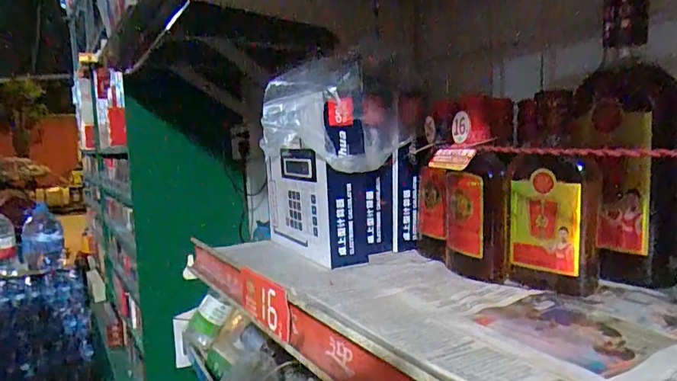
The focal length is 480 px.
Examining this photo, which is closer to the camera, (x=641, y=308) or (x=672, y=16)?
(x=641, y=308)

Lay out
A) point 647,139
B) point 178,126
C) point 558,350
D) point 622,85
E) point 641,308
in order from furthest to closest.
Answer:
point 178,126, point 622,85, point 647,139, point 641,308, point 558,350

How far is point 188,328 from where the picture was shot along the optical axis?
1.075 m

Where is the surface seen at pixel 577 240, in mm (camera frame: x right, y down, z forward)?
(184, 38, 369)

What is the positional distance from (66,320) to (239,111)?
80.64 inches

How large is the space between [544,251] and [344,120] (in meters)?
0.213

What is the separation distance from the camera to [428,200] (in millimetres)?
501

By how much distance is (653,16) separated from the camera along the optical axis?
399 millimetres

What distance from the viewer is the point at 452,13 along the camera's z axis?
0.483 m

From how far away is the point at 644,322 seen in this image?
0.999 ft

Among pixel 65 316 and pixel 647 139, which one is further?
pixel 65 316

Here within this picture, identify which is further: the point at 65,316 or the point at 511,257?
the point at 65,316

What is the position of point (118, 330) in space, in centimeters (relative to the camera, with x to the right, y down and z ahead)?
(-76.3, 48.5, 166.5)

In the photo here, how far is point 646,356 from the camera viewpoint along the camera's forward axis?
10.26 inches

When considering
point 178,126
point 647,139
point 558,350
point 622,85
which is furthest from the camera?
point 178,126

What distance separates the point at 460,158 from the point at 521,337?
0.162m

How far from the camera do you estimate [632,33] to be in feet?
1.331

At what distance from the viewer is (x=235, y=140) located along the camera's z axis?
3.880 feet

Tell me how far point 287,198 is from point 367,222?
9.8 centimetres

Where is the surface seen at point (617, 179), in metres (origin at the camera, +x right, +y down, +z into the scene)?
(0.223, -0.009, 0.383)

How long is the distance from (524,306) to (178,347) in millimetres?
933

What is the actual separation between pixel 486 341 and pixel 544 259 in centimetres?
12.8

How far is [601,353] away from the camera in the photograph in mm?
272
